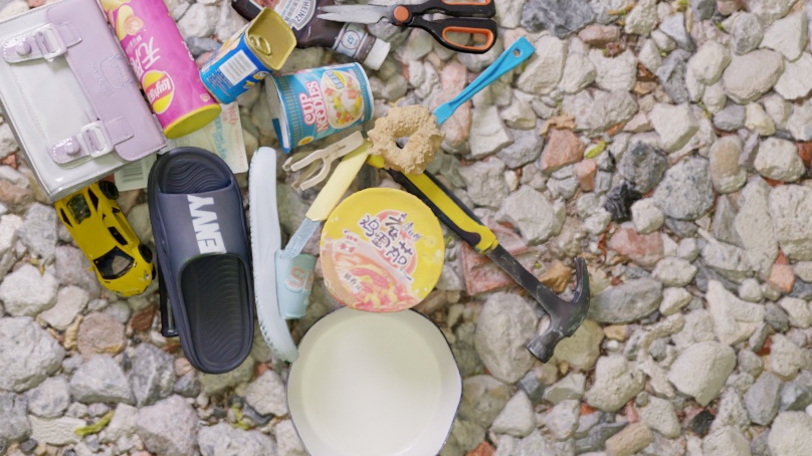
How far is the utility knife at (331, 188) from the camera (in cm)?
104.8
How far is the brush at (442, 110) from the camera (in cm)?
110.1
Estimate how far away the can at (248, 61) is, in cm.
105.3
